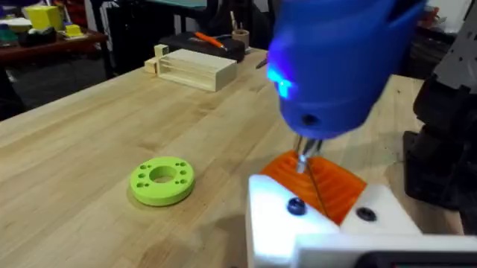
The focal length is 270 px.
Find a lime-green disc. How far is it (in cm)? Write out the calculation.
Position in the image: (161, 182)
Endpoints: (130, 181), (194, 181)
Size in the image = 194 − 130 = 64 px
Actual size ≈ 8.7 cm
Distance from the camera = focal length × actual size / size in the image = 270 × 8.7 / 64 = 36.7 cm
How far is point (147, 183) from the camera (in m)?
0.369
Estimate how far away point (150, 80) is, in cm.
72.5
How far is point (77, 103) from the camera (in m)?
0.592
